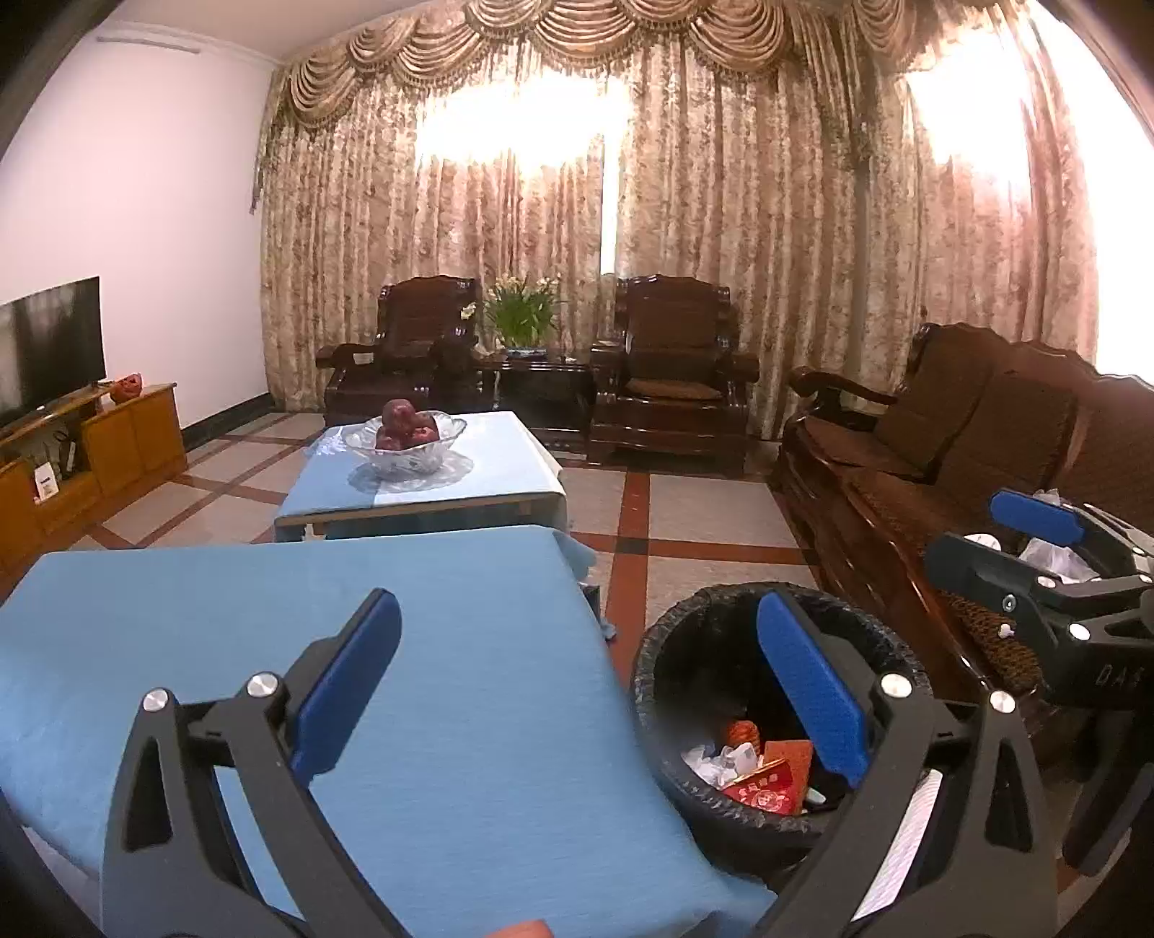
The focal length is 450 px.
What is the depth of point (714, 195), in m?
2.343
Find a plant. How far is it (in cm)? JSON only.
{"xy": [523, 314], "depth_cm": 224.8}
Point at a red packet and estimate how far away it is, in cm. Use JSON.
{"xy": [765, 787], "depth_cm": 39.6}
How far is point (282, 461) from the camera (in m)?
2.269
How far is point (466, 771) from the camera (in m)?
0.314
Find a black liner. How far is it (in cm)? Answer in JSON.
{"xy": [664, 650], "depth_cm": 43.0}
